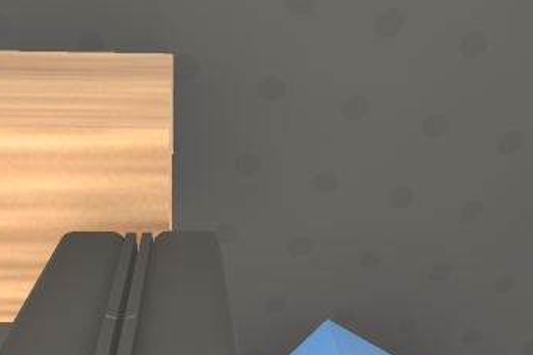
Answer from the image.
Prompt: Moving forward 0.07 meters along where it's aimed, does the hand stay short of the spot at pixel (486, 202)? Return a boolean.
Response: False

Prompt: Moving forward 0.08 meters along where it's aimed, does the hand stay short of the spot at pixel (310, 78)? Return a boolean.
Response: False

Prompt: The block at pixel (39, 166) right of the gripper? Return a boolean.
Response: False

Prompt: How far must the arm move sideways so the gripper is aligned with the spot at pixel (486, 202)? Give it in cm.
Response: 7 centimeters right

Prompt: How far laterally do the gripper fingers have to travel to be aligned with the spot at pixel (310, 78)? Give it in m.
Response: 0.03 meters right

